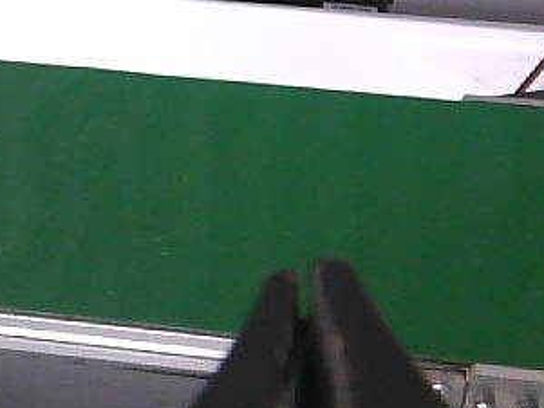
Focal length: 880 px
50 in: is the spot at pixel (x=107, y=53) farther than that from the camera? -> no
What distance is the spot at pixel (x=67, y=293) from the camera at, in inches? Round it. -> about 13 in
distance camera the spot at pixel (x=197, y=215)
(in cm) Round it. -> about 36 cm
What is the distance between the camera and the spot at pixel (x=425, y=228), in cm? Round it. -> about 35 cm
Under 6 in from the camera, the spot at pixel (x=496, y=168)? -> no
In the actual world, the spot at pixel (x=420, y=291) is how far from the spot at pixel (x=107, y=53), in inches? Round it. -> about 11 in
